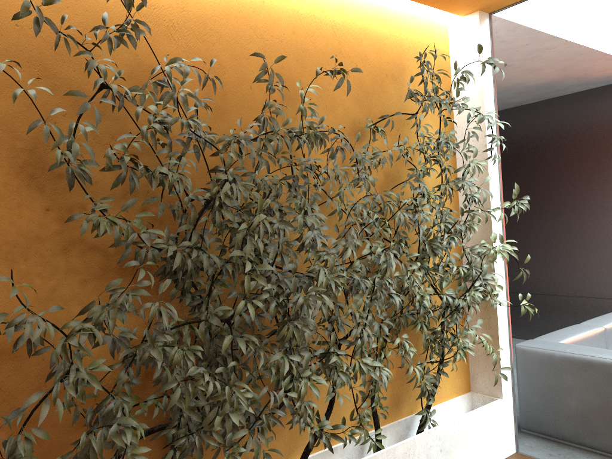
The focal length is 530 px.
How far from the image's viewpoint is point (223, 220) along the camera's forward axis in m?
2.34

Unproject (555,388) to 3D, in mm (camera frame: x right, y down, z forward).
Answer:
(1744, 1109, 3704)

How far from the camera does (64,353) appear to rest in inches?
66.1

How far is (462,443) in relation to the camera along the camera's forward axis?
326 centimetres

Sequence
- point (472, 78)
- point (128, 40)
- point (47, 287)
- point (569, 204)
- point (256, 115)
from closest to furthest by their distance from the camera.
point (47, 287) → point (128, 40) → point (256, 115) → point (472, 78) → point (569, 204)

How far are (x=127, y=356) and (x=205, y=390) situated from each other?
340 mm

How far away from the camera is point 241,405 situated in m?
2.03

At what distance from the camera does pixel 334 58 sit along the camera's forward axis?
3.07 metres

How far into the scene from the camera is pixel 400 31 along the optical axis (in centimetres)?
342

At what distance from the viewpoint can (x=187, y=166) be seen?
97.9 inches

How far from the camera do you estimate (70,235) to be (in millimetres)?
2165

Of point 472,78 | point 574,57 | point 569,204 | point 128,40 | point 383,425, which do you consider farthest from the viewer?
point 569,204

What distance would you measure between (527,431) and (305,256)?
7.80 ft

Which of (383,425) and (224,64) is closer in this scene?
(224,64)

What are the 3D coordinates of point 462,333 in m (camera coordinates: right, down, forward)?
(0.96, 0.63, 3.24)

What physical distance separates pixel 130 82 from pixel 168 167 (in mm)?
401

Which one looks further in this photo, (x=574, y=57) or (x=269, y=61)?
(x=574, y=57)

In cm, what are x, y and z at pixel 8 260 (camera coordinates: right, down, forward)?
(-114, 12, 203)

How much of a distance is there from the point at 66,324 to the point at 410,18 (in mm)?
2865

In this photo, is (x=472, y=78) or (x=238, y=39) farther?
(x=472, y=78)

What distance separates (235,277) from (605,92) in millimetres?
5416

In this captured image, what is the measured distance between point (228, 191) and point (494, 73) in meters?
1.96

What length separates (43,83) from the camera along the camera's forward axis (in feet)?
6.96
